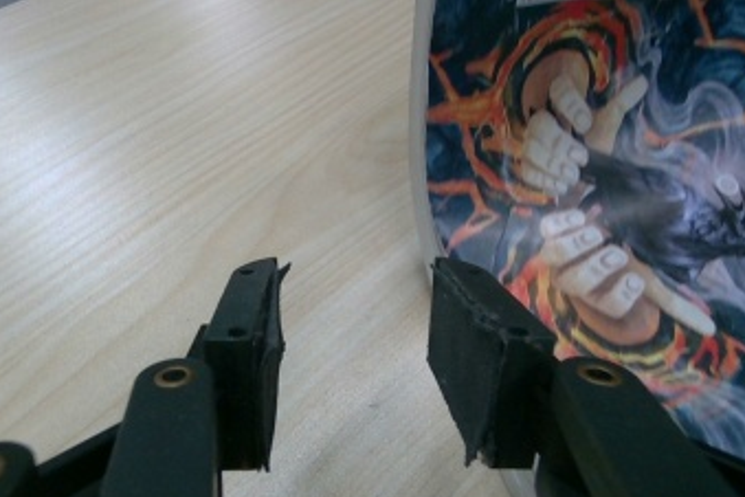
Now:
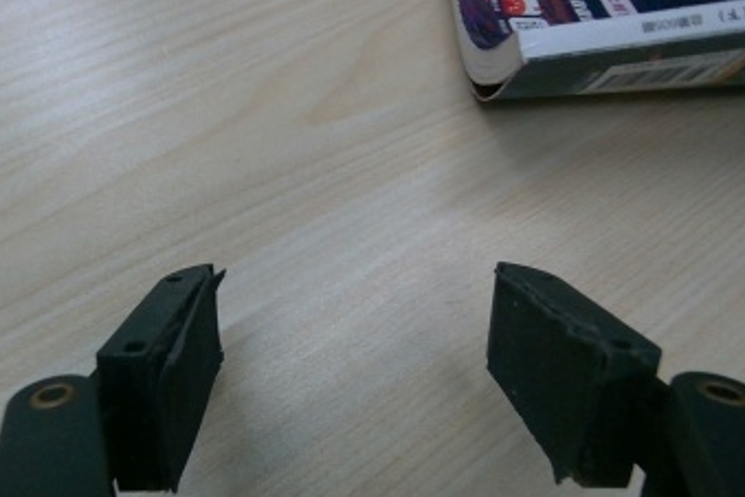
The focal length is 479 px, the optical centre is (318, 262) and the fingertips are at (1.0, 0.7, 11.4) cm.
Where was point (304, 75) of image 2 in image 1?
[234, 234]
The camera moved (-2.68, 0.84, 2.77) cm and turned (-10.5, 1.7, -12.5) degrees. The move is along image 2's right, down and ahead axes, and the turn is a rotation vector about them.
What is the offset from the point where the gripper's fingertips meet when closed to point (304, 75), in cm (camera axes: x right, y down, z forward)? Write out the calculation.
Match in image 1: (234, 234)
Lens distortion: small
Without the rotation = (234, 234) rotated by (10.5, -1.7, 12.5) degrees = (235, 124)
Shift in x = 235 - 304 = -69 px
Pixels from centre = 235 - 318 = -83 px
Depth = (focal length * move right - pixels from centre * move ahead) / shift = (479 * (-2.68) - (-83) * 2.77) / (-69) = (-1283.72 - (-229.91)) / (-69) = -1053.81 / (-69) = 15.3 cm
Right of the camera = (x - centre x) * depth / focal length = (304 - 318) * 15.3 / 479 = -0.4 cm
Down from the camera = (y - centre y) * depth / focal length = (75 - 262) * 15.3 / 479 = -6.0 cm
From the fingertips = (right, down, depth) - fingertips = (-0.4, -6.0, 15.3) - (1.0, 0.7, 11.4) = (-1.4, -6.7, 3.9) cm
Is that point where the fingertips would close? no
